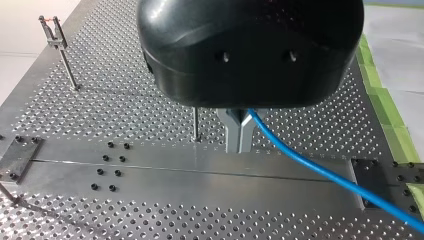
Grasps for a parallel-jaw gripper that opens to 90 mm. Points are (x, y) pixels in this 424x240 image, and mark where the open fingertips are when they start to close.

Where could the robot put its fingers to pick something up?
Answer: [[36, 38], [65, 20]]

